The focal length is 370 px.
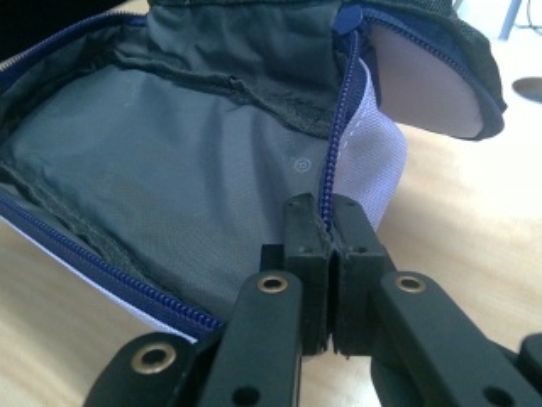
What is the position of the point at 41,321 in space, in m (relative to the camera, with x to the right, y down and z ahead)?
(-0.125, 0.064, 0.205)

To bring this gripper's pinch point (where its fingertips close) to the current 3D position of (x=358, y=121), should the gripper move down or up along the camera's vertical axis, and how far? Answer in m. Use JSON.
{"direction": "up", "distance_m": 0.035}

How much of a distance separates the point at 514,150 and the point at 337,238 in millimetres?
238

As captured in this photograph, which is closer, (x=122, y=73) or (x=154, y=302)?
(x=154, y=302)

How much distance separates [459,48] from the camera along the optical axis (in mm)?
141

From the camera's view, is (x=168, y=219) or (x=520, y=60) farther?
(x=520, y=60)

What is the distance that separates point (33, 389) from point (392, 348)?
0.616 feet

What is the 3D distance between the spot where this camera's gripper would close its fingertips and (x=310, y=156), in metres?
0.057

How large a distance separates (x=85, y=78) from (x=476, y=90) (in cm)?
20.9

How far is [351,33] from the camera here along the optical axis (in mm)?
147

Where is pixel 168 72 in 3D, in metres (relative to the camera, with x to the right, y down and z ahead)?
(-0.058, -0.074, 0.210)

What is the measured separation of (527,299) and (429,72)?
0.409 ft

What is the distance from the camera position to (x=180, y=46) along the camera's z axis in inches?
8.33

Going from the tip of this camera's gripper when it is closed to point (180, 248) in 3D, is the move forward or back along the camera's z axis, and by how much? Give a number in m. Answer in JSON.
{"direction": "forward", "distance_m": 0.028}

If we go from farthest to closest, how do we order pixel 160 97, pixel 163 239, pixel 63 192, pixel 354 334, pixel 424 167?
1. pixel 424 167
2. pixel 160 97
3. pixel 63 192
4. pixel 163 239
5. pixel 354 334

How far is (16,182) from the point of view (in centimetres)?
18.2

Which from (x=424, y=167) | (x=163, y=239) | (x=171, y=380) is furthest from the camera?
(x=424, y=167)

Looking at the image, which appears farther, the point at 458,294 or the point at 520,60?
the point at 520,60

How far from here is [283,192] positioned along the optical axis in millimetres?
151

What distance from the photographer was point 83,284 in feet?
0.713

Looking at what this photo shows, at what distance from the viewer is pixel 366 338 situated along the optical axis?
0.077m

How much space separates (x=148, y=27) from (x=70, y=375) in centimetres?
19.2

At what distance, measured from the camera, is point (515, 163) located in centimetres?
24.5

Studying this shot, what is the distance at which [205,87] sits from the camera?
0.201m

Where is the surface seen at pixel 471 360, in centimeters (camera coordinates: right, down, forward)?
(2.9, 2.2, 5.1)

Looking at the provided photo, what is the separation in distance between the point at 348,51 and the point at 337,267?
108 millimetres

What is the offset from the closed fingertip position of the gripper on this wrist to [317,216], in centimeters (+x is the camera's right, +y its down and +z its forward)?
(-0.2, -0.3, -1.9)
